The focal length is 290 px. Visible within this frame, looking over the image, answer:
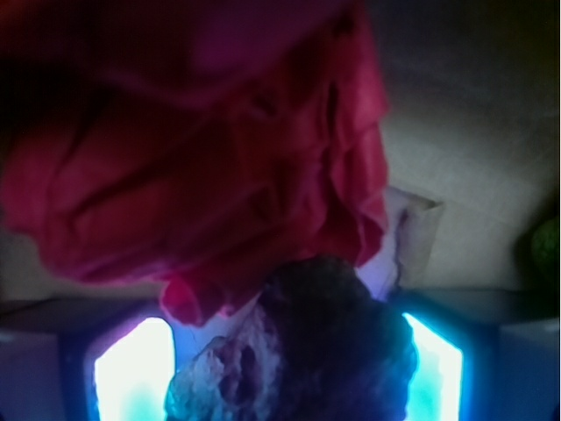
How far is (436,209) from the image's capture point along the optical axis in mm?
60

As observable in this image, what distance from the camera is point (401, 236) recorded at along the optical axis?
0.06m

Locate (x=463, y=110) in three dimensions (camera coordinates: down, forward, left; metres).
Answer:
(-0.021, 0.055, -0.039)

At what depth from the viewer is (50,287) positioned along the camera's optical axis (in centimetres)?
6.4

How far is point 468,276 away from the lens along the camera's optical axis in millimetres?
63

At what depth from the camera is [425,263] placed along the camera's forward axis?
6.2 centimetres

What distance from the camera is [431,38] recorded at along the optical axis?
5.1 cm

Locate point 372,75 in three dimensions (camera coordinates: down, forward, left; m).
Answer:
(-0.027, 0.055, -0.020)

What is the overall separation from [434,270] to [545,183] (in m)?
0.03

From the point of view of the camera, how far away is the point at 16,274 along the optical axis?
0.206ft

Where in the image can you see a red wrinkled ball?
[194, 149]

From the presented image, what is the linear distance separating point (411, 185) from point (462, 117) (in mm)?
17

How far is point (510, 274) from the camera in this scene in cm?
6.3
